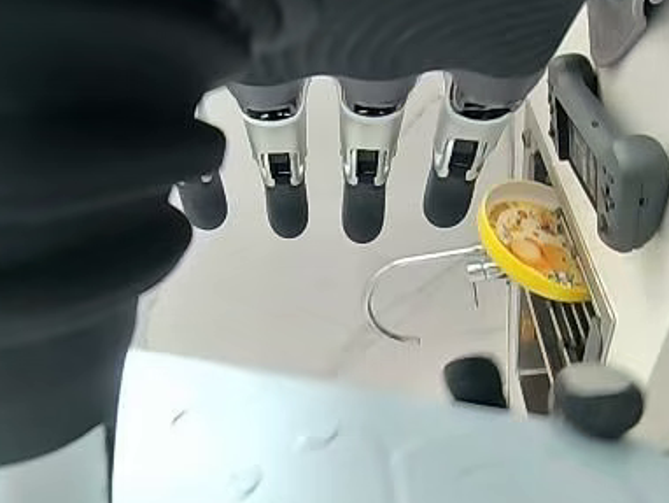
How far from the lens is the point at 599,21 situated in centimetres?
42.1

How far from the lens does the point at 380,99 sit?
13.0 centimetres

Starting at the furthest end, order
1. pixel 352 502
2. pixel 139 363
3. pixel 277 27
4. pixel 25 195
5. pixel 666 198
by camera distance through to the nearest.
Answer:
pixel 666 198 → pixel 139 363 → pixel 352 502 → pixel 277 27 → pixel 25 195

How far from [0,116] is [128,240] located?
0.02 metres

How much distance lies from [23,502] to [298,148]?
12.4 cm

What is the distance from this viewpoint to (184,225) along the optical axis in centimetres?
7.0

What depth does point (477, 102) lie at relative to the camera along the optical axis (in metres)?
0.12

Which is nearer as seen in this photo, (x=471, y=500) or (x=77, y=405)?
(x=77, y=405)

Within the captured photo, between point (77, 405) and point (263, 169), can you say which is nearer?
point (77, 405)

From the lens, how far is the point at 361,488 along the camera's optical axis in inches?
4.89

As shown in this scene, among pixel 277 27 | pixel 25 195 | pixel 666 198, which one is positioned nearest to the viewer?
pixel 25 195

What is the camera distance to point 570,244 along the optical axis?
642 mm

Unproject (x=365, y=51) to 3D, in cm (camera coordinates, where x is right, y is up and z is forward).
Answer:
(0.5, 3.0, 8.6)

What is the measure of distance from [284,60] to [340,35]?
0.01 meters

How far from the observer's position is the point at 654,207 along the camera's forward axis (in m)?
0.38

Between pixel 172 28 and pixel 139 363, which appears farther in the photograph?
pixel 139 363

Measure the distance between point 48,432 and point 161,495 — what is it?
7.3 cm

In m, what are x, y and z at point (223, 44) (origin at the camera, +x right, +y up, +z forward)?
(-0.012, 0.023, 0.063)

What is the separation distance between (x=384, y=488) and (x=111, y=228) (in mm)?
94

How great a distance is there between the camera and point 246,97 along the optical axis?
0.13m

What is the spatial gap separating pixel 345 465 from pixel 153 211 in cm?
8.9

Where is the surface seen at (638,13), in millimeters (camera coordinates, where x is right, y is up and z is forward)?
(190, 148, 366)

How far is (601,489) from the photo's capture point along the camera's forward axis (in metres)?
0.13
